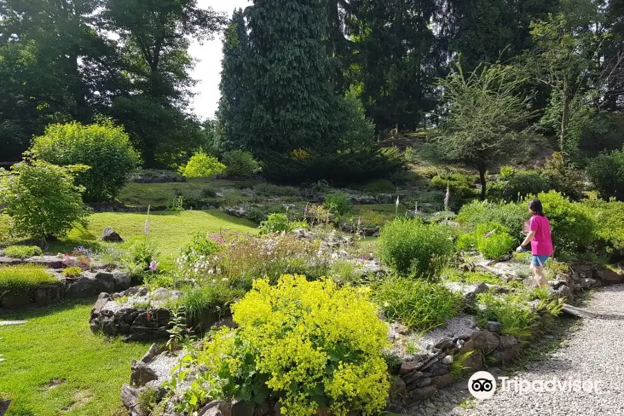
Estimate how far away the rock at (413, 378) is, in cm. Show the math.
Edge pixels: (404, 380), (422, 372)
True span ≈ 17.7 cm
Apparent span = √((422 − 404)² + (380 − 372)²) = 20 px
Focal length ≈ 390 px
Distance = focal length × true span ÷ apparent span = 390 × 17.7 ÷ 20 = 345.1 cm
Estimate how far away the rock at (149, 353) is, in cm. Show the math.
Edge pixels: (158, 345), (144, 363)
True span ≈ 20.3 cm
Apparent span = √((158 − 144)² + (363 − 345)²) = 23 px
Distance = focal length × true span ÷ apparent span = 390 × 20.3 ÷ 23 = 344.2 cm
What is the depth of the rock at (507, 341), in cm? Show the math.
Edge pixels: (499, 343), (518, 342)
True span ≈ 19.9 cm
Apparent span = √((518 − 499)² + (343 − 342)²) = 19 px
Distance = focal length × true span ÷ apparent span = 390 × 19.9 ÷ 19 = 408.5 cm
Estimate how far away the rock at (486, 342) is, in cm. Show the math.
Edge pixels: (473, 341), (499, 341)
True span ≈ 26.8 cm
Apparent span = 499 − 473 = 26 px
Distance = focal length × true span ÷ apparent span = 390 × 26.8 ÷ 26 = 402.0 cm
